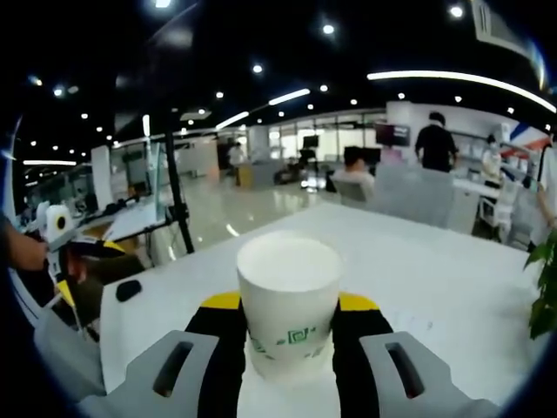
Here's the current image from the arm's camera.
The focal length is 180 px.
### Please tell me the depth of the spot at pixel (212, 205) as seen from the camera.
~438.2 centimetres

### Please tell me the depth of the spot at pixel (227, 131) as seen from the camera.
~567.3 centimetres

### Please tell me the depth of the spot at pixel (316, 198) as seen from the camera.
~436.3 centimetres

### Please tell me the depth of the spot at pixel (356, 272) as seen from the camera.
~46.5 centimetres

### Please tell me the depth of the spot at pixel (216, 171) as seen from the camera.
~613.4 centimetres

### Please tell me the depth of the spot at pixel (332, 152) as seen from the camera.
~576.0 centimetres

